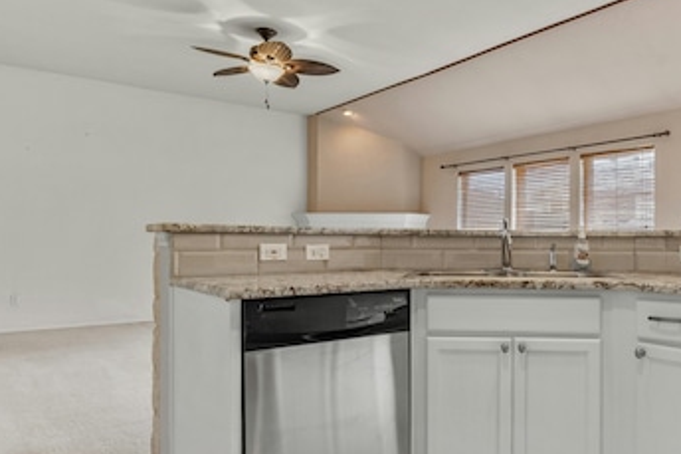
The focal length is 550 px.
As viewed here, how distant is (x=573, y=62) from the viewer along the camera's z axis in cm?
511

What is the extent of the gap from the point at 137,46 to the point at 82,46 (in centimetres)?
54

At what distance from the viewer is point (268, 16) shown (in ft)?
15.7

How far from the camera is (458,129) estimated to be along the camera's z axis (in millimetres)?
7481

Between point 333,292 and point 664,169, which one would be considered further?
point 664,169

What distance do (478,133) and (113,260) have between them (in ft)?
15.7

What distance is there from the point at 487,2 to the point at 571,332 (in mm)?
3127

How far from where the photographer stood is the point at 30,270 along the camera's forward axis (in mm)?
6814

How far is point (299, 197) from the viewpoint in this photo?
28.0 ft

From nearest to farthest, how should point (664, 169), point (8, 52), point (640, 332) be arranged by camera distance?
point (640, 332) < point (664, 169) < point (8, 52)

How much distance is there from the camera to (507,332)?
1923 mm

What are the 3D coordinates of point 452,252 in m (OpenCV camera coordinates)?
(0.55, 0.12, 2.61)

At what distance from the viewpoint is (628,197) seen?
18.7ft

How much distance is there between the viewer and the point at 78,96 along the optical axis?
707 cm

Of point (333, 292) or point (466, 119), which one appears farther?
point (466, 119)

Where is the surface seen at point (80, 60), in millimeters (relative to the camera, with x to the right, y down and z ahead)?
(-2571, -1704, 6424)

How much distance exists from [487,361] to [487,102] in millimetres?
5147

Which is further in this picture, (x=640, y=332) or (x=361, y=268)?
(x=361, y=268)

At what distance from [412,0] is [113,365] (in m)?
3.78

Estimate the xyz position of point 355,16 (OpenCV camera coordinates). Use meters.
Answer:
(0.17, -1.72, 4.68)

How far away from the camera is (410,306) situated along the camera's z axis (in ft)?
6.62

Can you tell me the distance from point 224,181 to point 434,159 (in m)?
3.08

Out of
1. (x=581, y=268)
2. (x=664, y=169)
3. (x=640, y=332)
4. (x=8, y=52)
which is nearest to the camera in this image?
(x=640, y=332)
